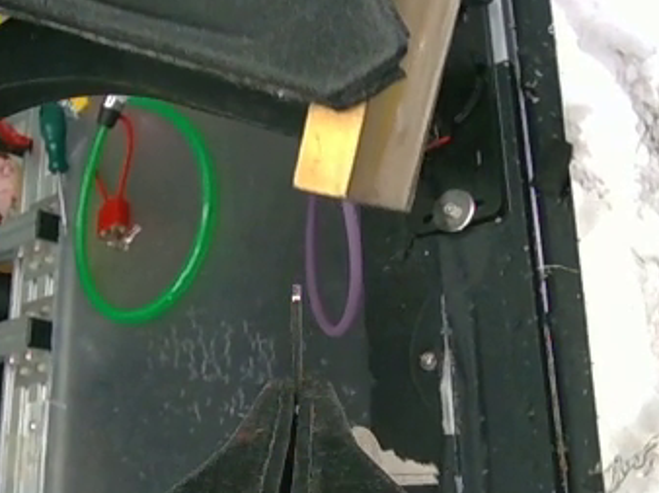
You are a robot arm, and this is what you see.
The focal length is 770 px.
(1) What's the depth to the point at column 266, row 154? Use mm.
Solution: 641 millimetres
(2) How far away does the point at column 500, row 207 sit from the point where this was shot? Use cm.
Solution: 49 centimetres
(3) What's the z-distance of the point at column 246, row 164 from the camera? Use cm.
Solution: 65 centimetres
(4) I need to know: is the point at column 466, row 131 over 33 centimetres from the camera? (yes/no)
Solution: yes
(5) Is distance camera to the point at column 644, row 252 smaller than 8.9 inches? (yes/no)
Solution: no
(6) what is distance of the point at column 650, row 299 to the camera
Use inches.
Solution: 17 inches
